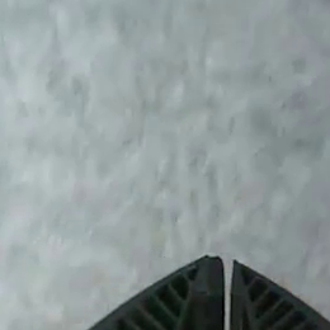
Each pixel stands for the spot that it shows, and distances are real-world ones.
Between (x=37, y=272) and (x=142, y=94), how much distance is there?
0.299 ft

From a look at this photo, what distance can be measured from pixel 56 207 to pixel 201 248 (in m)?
0.061

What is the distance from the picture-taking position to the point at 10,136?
9.38 inches

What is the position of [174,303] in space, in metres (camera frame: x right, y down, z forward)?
(0.002, 0.028, 0.117)

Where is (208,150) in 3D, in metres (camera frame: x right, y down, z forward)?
(0.017, -0.006, 0.226)

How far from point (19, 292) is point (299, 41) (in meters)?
0.159

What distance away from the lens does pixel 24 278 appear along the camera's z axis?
257 mm

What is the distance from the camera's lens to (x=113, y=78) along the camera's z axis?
224 mm

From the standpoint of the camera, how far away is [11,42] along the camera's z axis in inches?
8.90

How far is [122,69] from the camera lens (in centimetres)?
22.2

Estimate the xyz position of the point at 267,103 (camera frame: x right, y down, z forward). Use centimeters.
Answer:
(3.9, -2.4, 21.7)

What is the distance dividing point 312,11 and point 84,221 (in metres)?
0.124

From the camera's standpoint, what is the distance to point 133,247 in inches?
9.63

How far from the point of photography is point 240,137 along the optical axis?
8.77 inches

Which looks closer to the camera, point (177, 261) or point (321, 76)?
point (321, 76)

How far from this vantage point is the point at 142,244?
24.3 centimetres

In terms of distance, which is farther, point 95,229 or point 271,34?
point 95,229

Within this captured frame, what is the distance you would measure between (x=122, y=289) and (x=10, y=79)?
0.097 m

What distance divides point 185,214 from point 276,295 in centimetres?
12.0

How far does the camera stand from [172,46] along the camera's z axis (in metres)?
0.216

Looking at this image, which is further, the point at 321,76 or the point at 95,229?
the point at 95,229
